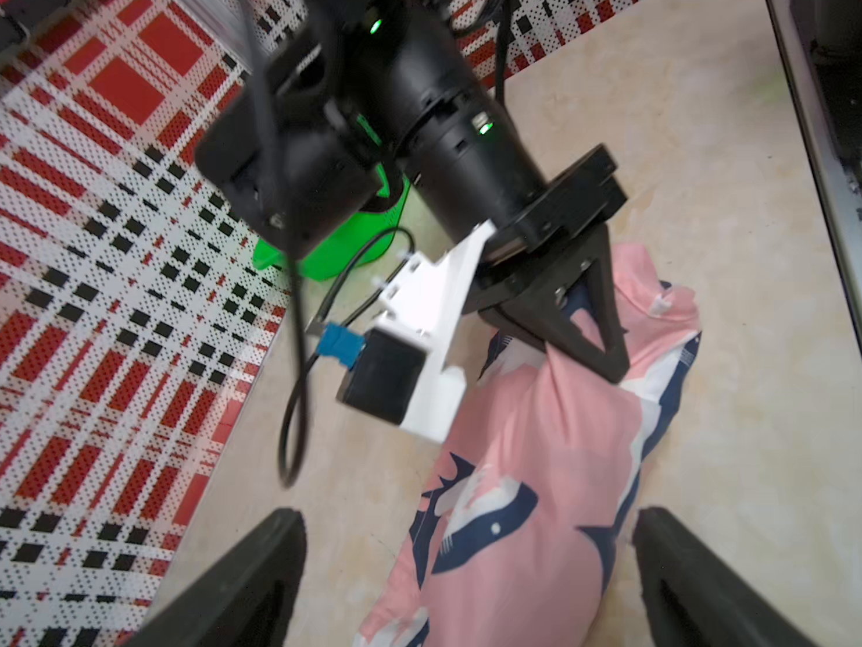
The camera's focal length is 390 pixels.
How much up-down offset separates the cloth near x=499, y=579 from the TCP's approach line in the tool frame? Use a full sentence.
Measured in the wrist cam image, the cloth near x=499, y=579's vertical distance from the end effector's aim line is 84 mm down.
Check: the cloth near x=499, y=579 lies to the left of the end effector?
No.
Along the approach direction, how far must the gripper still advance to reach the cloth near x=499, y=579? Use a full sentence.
The fingertips would draw level with the cloth near x=499, y=579 after a forward move of 38 mm.
